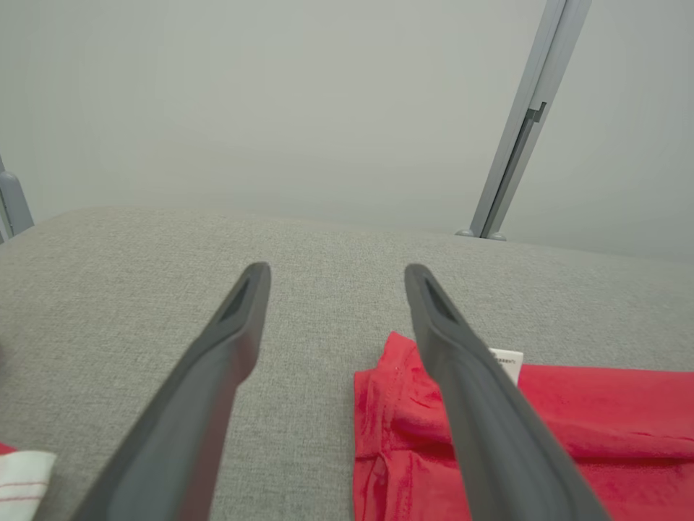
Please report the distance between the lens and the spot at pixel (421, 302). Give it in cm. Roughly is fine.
Approx. 9 centimeters
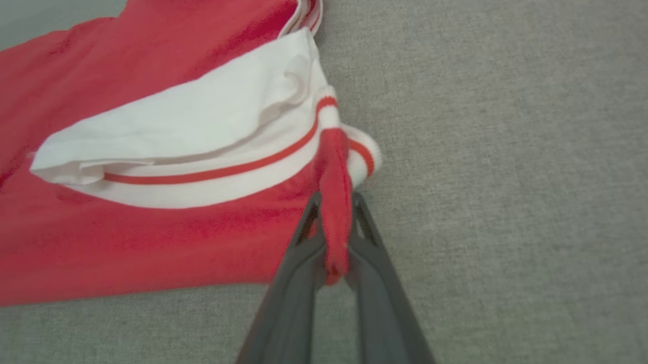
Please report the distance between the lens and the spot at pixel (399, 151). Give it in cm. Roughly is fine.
Approx. 14 centimeters
